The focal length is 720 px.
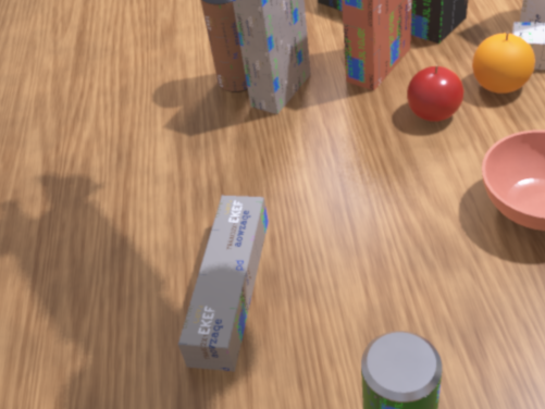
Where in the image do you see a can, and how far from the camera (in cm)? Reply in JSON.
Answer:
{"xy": [223, 35], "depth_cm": 84.2}

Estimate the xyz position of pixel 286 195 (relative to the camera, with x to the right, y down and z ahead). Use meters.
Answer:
(0.015, -0.010, 0.775)

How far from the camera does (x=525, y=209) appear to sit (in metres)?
0.72

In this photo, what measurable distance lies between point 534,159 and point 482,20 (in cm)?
29.1

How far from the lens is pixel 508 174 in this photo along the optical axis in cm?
74.0

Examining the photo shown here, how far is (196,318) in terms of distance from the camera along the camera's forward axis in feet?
2.07

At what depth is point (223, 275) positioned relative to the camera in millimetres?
660

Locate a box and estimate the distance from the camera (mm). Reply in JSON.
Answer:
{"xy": [272, 27], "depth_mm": 793}

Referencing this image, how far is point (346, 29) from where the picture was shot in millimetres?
838

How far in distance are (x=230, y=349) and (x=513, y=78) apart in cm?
45.3

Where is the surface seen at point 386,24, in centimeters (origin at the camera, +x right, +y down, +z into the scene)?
(13.4, -21.1, 84.0)

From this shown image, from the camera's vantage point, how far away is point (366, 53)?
2.774 ft

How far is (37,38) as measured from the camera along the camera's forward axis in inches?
41.34

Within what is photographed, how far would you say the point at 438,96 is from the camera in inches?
30.95

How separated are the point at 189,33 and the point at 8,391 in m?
0.56
